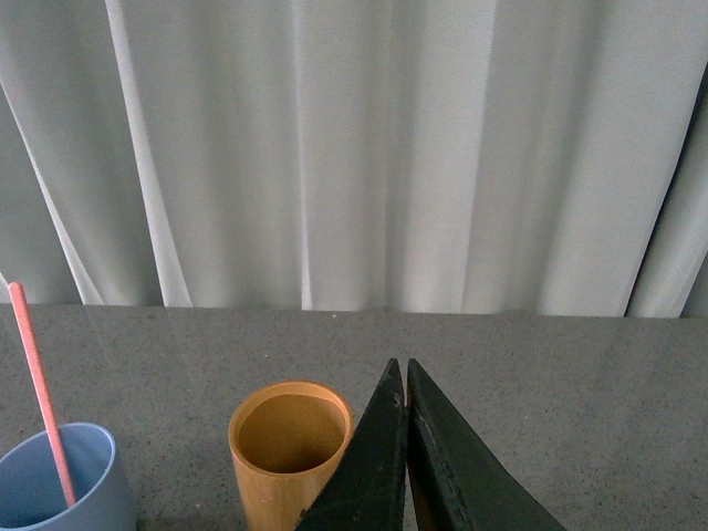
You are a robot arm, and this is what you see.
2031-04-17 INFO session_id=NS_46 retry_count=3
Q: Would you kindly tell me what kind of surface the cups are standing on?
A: A grey, finely speckled surface
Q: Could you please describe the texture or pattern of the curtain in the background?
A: The curtain is plain and hangs in soft vertical folds.
Q: Which one is deeper in the image, the holder located at (290, 448) or the blue cup located at (105, 499)?
A: holder
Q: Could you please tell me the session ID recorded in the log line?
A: The session ID is NS_46.
Q: Estimate the camera's range to pixel (256, 113). [millimetres] A rough figure will do. Just the number.
A: 524
Q: When you look at this photo, can you tell me which of the two, the chopstick located at (39, 387) or pixel (301, 320), is positioned farther away from the camera that took it?
A: pixel (301, 320)
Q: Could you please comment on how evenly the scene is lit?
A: The lighting is soft and fairly even, with no harsh glare.
